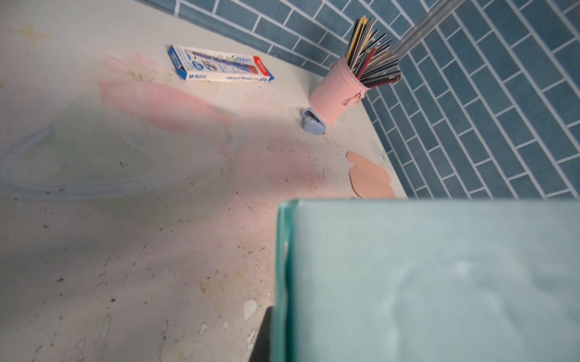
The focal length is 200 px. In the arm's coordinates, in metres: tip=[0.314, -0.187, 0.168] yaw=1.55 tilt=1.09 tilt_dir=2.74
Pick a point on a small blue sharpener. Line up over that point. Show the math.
Small blue sharpener: at (313, 123)
Where the gripper would land: (188, 317)
Error right in the picture ≈ 0.184 m
Error up in the picture ≈ 0.346 m
Picture right, in the arm's axes = (cos(yaw), sin(yaw)) = (cos(1.55), sin(1.55)) = (0.021, 1.000)
Picture up, in the arm's axes = (-sin(yaw), cos(yaw)) = (-1.000, 0.021)
Move = error right × picture right + error up × picture up = 0.184 × (0.021, 1.000) + 0.346 × (-1.000, 0.021) = (-0.342, 0.191) m
Target = tip + move = (0.314, -0.187) + (-0.342, 0.191) = (-0.028, 0.004) m
Length of the move = √((-0.342)² + 0.191²) = 0.392 m
Lined up before moving (within 0.02 m)? 0.392 ≥ 0.02, so no
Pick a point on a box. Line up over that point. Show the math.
Box: at (200, 64)
Where the gripper would land: (188, 317)
Error right in the picture ≈ -0.054 m, ignoring height (the point only appears right of the landing spot because of the viewpoint)
Error up in the picture ≈ 0.335 m
Picture right, in the arm's axes = (cos(yaw), sin(yaw)) = (cos(1.55), sin(1.55)) = (0.021, 1.000)
Picture up, in the arm's axes = (-sin(yaw), cos(yaw)) = (-1.000, 0.021)
Move = error right × picture right + error up × picture up = -0.054 × (0.021, 1.000) + 0.335 × (-1.000, 0.021) = (-0.336, -0.047) m
Target = tip + move = (0.314, -0.187) + (-0.336, -0.047) = (-0.022, -0.234) m
Length of the move = √((-0.336)² + (-0.047)²) = 0.339 m
Lined up before moving (within 0.02 m)? 0.339 ≥ 0.02, so no
